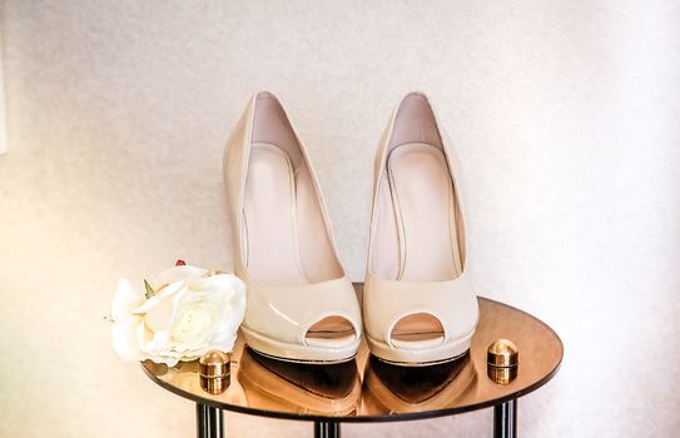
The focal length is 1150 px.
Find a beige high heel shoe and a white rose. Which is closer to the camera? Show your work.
Beige high heel shoe: pixel (416, 245), depth ≈ 96.6 cm
White rose: pixel (178, 315), depth ≈ 81.6 cm
Comparison: 81.6 < 96.6
Answer: white rose
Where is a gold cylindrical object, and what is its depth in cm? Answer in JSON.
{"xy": [502, 362], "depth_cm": 82.3}
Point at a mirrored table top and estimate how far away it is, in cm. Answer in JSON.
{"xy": [376, 379], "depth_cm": 82.2}
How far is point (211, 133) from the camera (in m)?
1.07
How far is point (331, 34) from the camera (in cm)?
105.9
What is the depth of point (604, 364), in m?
1.09
